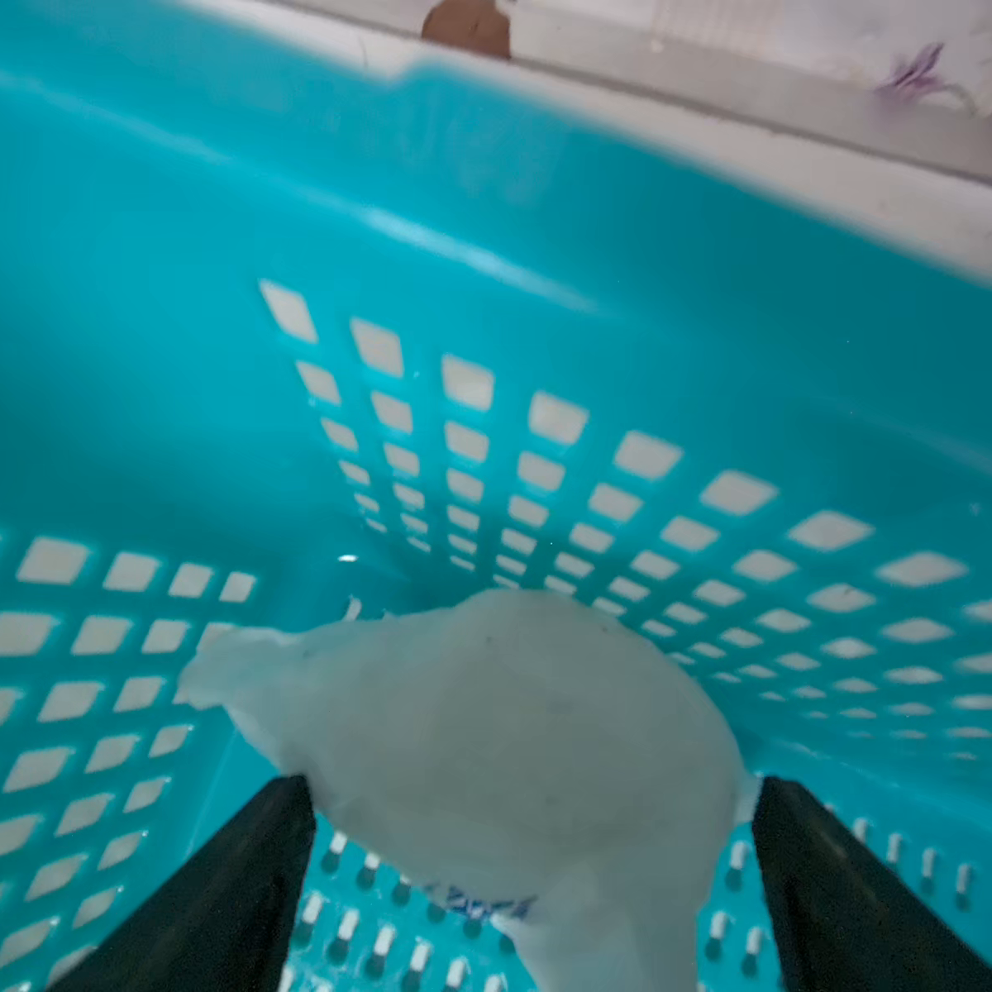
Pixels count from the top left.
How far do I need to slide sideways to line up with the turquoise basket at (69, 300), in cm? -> left 5.0cm
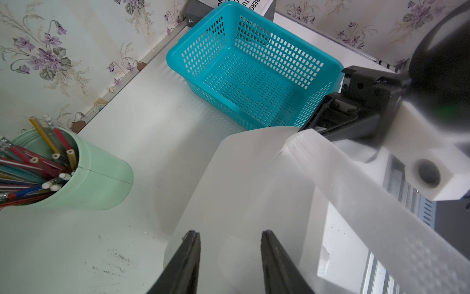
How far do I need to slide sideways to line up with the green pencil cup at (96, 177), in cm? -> left 20.9cm
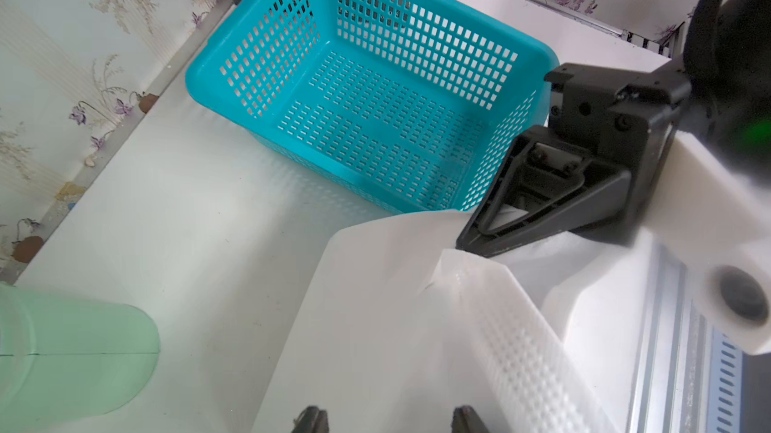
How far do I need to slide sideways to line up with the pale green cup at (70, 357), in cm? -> left 24.3cm
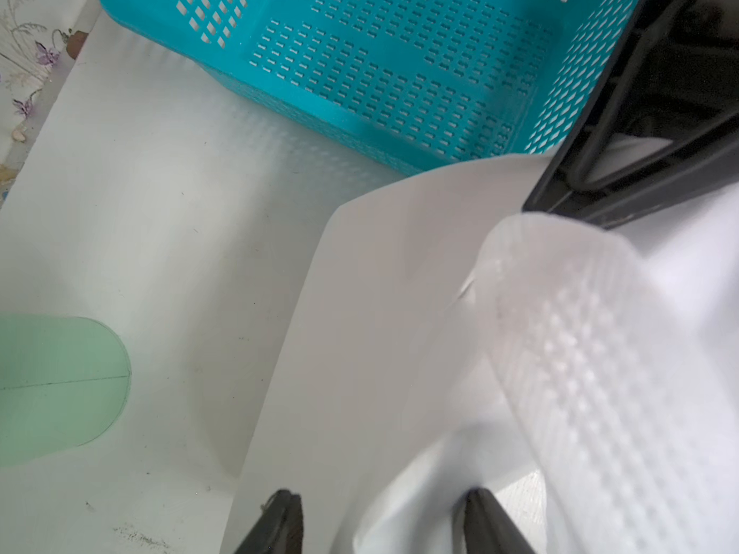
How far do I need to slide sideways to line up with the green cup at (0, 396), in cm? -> left 22.5cm
